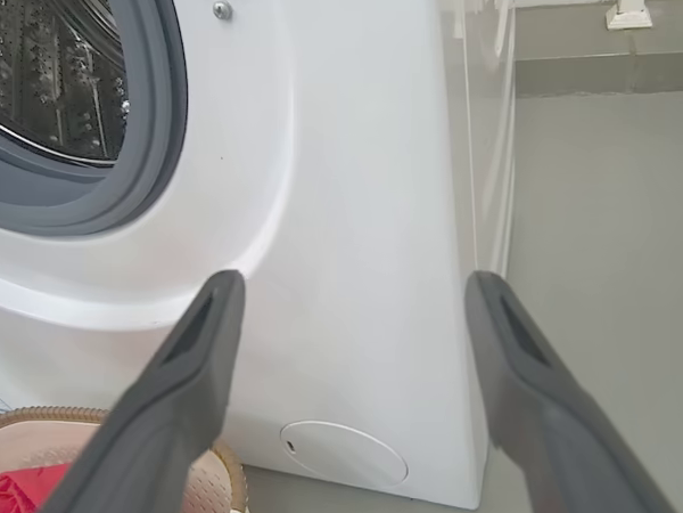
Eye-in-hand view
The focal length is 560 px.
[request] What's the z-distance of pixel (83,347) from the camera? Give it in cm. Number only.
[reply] 45
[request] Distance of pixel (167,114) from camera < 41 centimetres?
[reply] Yep
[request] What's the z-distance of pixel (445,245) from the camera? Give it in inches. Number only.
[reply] 10
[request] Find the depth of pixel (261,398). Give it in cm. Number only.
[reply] 42
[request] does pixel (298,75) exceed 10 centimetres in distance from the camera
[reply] Yep
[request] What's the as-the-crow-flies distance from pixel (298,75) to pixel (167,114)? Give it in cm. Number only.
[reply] 9
